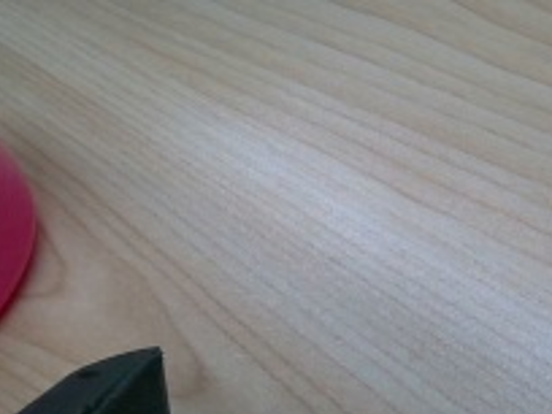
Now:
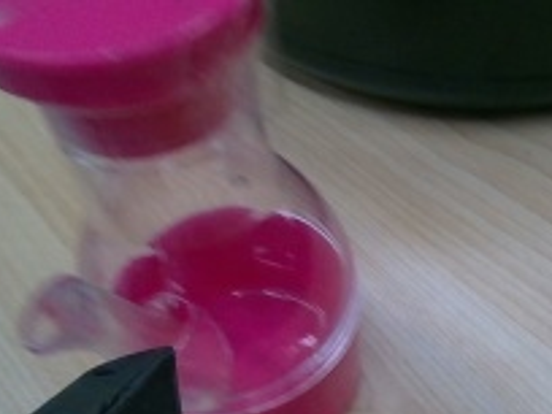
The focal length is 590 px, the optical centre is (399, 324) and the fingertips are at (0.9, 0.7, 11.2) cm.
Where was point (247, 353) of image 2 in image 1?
out of view
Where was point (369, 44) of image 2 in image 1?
out of view
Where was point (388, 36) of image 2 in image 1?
out of view
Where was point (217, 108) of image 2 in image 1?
out of view
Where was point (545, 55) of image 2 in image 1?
out of view
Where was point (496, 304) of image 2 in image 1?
[254, 115]
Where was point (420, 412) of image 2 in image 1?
[138, 281]
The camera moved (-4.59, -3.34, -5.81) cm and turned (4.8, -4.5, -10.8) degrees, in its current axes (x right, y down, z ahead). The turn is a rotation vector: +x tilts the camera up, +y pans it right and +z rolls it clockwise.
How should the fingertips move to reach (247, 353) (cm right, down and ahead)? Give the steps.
Same point in image 1: out of view, so can't triangulate
Estimated depth: about 13.1 cm
Right of the camera = (x - centre x) * depth / focal length = (247 - 399) * 13.1 / 590 = -3.4 cm
Down from the camera = (y - centre y) * depth / focal length = (353 - 324) * 13.1 / 590 = 0.6 cm
From the fingertips = (right, down, depth) - fingertips = (-3.4, 0.6, 13.1) - (0.9, 0.7, 11.2) = (-4.3, -0.1, 1.9) cm
Would the fingertips close on that exact spot? no
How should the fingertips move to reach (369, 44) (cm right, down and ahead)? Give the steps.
Same point in image 1: out of view, so can't triangulate
Estimated depth: about 21.5 cm
Right of the camera = (x - centre x) * depth / focal length = (369 - 399) * 21.5 / 590 = -1.1 cm
Down from the camera = (y - centre y) * depth / focal length = (44 - 324) * 21.5 / 590 = -10.2 cm
From the fingertips = (right, down, depth) - fingertips = (-1.1, -10.2, 21.5) - (0.9, 0.7, 11.2) = (-2.0, -10.9, 10.3) cm
Would the fingertips close on that exact spot? no
